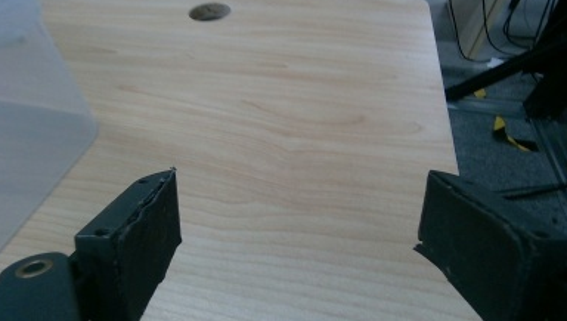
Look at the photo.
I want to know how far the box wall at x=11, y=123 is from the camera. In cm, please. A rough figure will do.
around 17cm
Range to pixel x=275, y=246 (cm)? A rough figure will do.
around 18cm
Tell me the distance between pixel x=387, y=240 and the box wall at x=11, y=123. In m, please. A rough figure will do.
around 0.22m
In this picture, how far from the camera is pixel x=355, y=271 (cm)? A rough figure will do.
around 17cm
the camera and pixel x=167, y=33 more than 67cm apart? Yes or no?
no
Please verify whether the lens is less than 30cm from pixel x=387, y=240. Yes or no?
yes
